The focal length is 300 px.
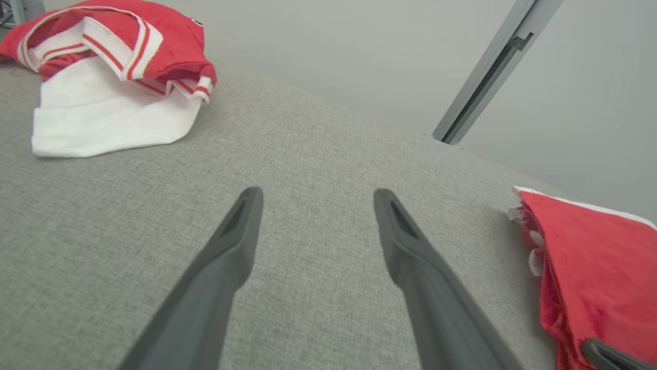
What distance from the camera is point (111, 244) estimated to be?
158 mm

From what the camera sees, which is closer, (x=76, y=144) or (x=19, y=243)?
(x=19, y=243)

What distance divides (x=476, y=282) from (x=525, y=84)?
56.0cm

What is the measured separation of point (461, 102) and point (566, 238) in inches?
19.39

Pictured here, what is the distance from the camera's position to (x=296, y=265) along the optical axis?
0.593ft

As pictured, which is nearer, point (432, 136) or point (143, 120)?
point (143, 120)

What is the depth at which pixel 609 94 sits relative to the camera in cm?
57.2

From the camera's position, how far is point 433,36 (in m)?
0.564

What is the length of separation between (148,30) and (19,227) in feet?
0.603

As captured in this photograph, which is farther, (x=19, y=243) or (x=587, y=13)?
(x=587, y=13)

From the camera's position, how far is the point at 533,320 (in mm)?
201

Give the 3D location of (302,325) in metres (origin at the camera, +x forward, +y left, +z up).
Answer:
(0.157, 0.014, -0.074)

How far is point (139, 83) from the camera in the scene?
0.252 m

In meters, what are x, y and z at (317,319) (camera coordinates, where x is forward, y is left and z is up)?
(0.161, 0.006, -0.073)

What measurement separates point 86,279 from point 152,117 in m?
0.135

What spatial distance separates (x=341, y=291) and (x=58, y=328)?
136 mm

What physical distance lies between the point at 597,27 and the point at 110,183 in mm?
767

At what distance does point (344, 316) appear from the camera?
6.57 inches

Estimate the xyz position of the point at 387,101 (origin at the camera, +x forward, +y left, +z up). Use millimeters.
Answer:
(660, -132, 187)

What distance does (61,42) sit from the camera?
254 millimetres

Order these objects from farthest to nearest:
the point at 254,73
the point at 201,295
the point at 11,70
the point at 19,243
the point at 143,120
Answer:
the point at 254,73, the point at 11,70, the point at 143,120, the point at 19,243, the point at 201,295

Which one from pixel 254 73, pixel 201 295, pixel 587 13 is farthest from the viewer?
pixel 587 13

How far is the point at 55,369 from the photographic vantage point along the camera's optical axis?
0.117 metres
